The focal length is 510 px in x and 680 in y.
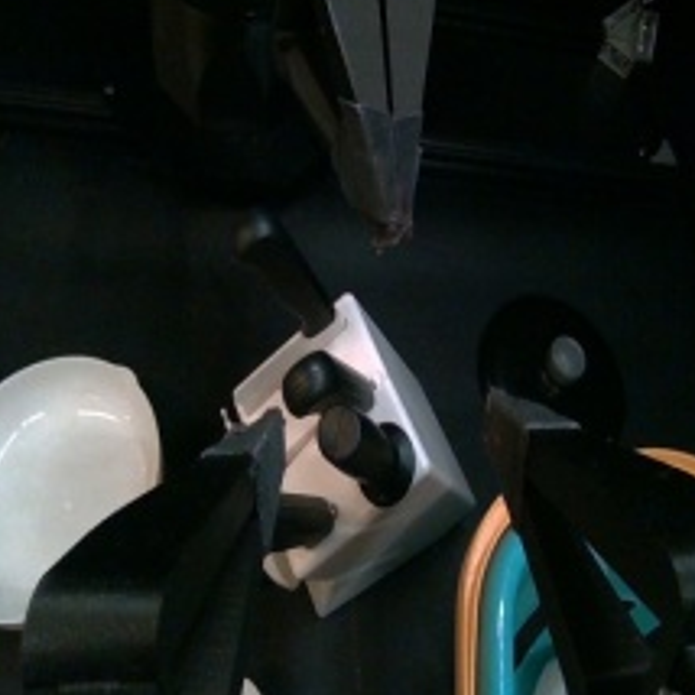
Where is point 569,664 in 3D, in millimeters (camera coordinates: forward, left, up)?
(103, -46, -50)

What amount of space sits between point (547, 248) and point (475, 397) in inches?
6.77

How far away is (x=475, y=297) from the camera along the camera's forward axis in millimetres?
464

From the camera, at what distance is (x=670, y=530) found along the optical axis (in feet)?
0.247

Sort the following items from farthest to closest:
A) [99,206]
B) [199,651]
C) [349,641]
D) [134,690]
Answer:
1. [99,206]
2. [349,641]
3. [199,651]
4. [134,690]

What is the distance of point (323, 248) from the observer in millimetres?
462

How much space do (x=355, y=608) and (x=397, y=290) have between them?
8.19 inches

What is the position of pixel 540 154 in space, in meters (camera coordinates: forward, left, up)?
(0.555, -0.212, 0.159)

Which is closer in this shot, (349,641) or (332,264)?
(349,641)

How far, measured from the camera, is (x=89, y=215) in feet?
1.463

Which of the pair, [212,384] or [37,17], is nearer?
[212,384]

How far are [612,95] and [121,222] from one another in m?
0.585

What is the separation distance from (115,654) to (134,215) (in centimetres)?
43.0

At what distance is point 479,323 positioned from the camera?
0.450m

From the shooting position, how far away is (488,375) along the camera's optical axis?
0.419 m

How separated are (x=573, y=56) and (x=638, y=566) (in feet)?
2.342

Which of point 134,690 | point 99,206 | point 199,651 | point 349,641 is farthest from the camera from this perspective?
point 99,206

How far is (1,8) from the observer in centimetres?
53.9

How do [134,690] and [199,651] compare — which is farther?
[199,651]

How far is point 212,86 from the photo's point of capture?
44.9cm

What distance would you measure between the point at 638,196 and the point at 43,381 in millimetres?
597

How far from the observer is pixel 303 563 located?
8.71 inches

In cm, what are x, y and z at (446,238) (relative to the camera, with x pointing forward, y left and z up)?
(49.3, -9.6, 7.9)
